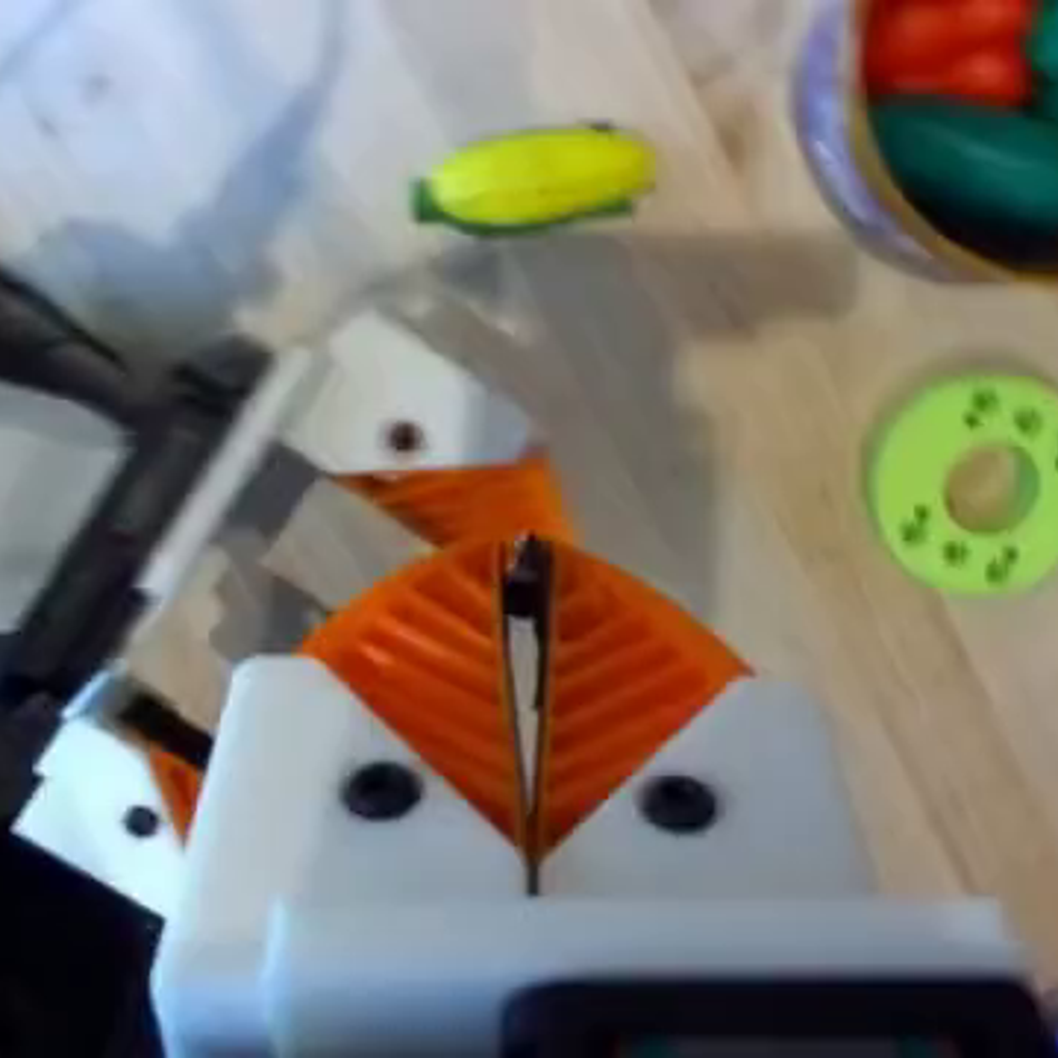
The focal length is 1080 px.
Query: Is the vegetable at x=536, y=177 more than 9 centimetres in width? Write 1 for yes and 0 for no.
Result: 0
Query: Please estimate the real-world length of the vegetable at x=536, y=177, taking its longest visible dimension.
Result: 9 centimetres
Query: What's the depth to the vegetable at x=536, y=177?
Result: 39 centimetres
